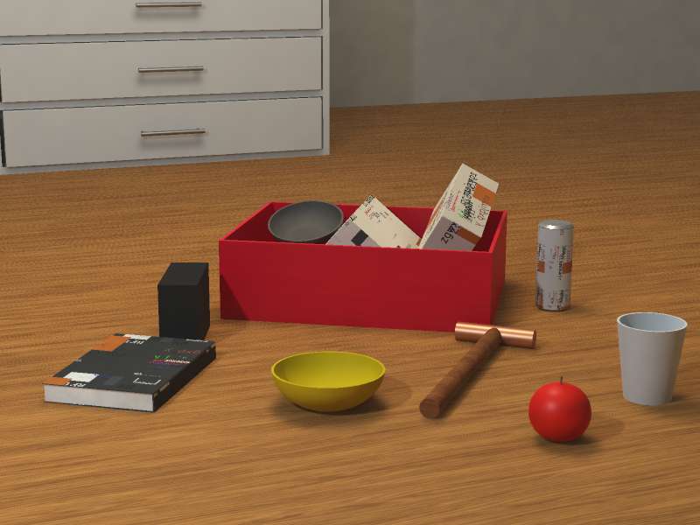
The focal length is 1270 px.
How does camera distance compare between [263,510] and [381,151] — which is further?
[381,151]

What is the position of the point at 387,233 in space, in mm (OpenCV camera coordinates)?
(57, -45, 1947)

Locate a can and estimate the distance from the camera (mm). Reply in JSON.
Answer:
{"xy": [554, 265], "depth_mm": 1903}

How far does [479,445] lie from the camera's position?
1407mm

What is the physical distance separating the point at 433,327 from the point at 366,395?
14.02 inches

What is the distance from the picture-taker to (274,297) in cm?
186.2

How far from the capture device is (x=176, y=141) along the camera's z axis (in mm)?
3210

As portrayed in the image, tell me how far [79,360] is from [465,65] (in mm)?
3131

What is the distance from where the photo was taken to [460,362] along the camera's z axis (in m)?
1.609

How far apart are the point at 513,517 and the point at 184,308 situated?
64.5 centimetres

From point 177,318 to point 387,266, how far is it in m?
0.312

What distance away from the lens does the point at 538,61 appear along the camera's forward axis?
464.7cm

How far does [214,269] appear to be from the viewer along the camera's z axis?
2174 mm

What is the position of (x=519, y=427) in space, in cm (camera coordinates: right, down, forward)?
(19.5, 19.0, 146.1)

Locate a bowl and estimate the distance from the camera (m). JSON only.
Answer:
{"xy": [306, 222], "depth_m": 2.054}

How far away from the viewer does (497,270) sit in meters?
1.910

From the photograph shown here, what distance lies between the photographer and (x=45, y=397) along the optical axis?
1.540 meters

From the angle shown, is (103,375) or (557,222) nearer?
(103,375)

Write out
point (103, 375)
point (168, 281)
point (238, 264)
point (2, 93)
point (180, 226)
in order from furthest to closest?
point (2, 93)
point (180, 226)
point (238, 264)
point (168, 281)
point (103, 375)
